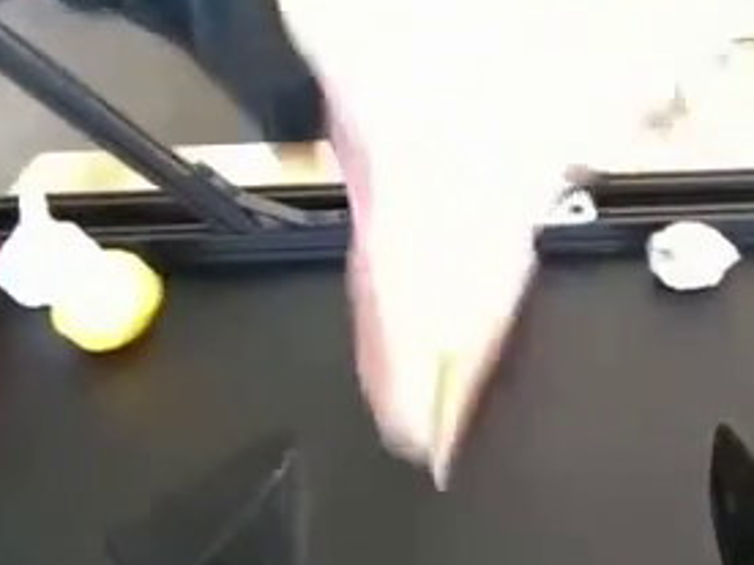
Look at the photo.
Q1. Which way, right or left, would the lemon @ column 105, row 312 travel in the picture if someone kicked it straight away from the white bulb @ column 695, row 255?
(1) left (2) right
A1. (1) left

Q2. If a plate must go to the left of both the lemon @ column 105, row 312 and the white bulb @ column 695, row 255 in the image, which one must it go beside, the white bulb @ column 695, row 255 or the lemon @ column 105, row 312?
(1) the lemon (2) the white bulb
A2. (1) the lemon

